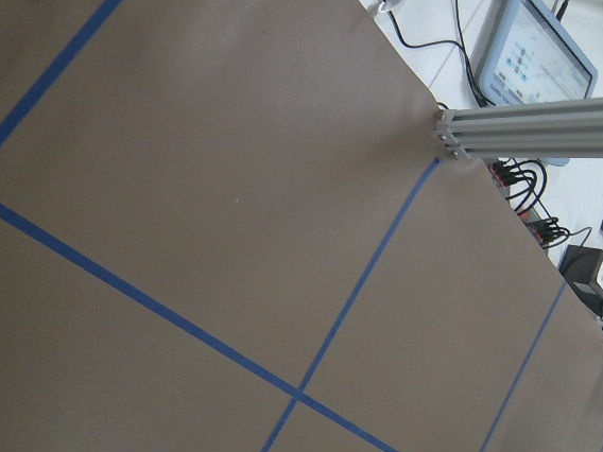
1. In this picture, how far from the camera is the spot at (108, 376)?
About 0.456 m.
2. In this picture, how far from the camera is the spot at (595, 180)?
About 1.051 m.
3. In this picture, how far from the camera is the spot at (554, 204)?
About 0.978 m.
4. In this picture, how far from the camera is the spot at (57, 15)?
About 0.400 m.
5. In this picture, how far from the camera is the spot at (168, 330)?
About 0.483 m.
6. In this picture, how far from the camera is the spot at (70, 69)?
About 0.410 m.
